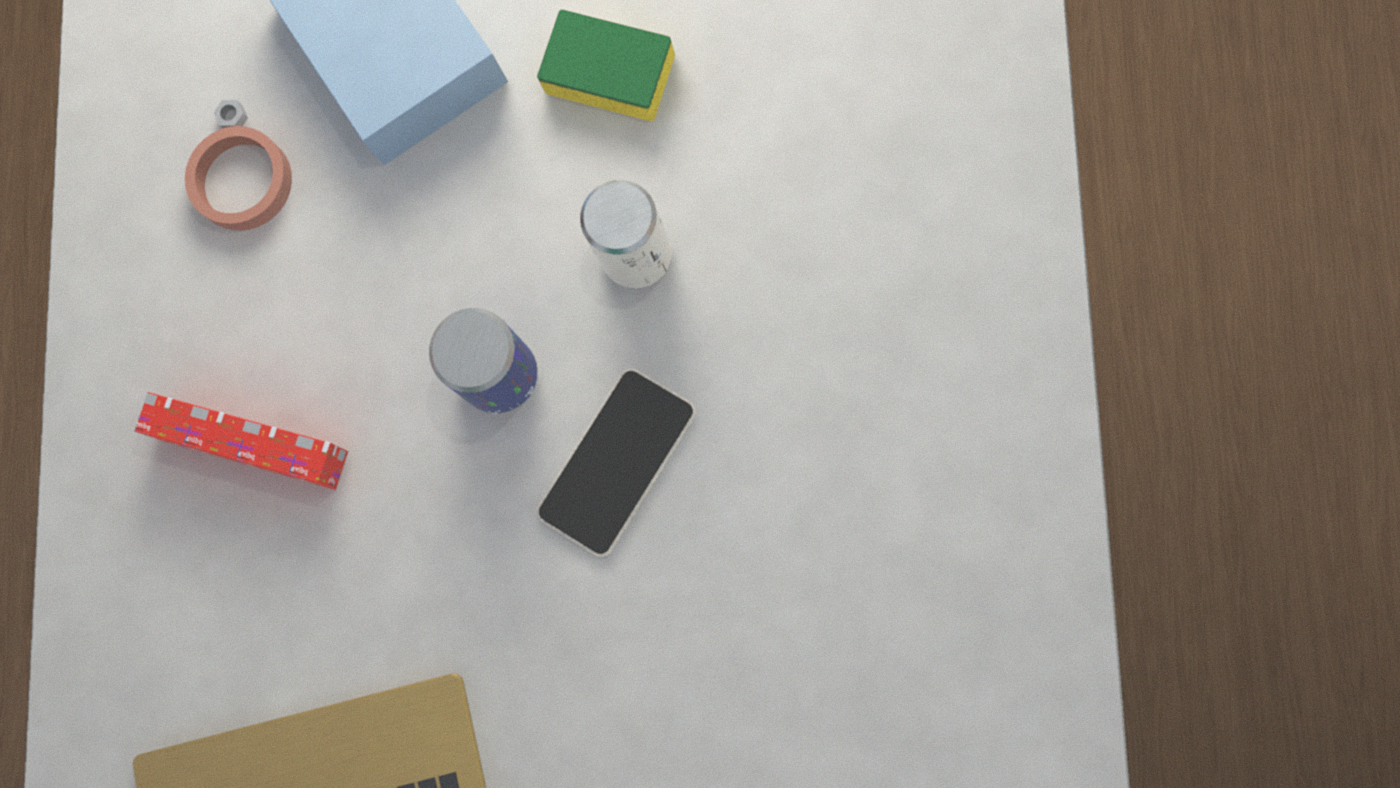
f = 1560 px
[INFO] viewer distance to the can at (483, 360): 132 cm.
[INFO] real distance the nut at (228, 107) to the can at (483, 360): 41 cm.
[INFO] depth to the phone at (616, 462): 140 cm.
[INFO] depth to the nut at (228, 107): 150 cm.
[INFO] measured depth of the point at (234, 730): 138 cm.
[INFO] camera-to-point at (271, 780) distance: 137 cm.
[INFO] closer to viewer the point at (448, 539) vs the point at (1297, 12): The point at (448, 539).
